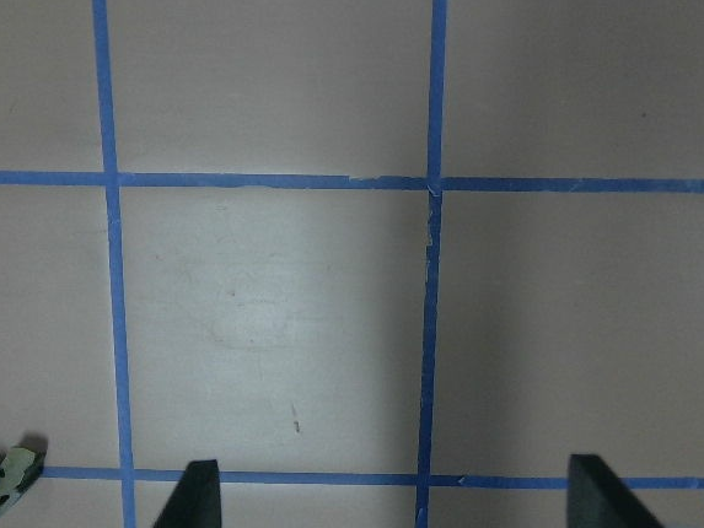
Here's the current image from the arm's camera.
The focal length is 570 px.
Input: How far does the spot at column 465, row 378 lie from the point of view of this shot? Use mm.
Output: 448
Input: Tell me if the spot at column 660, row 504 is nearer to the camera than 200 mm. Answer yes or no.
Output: no
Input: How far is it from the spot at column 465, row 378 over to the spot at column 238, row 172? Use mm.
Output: 235
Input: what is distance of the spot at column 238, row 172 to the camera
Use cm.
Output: 42.0
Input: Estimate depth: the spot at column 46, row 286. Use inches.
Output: 17.2
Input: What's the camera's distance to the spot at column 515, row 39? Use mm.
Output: 403
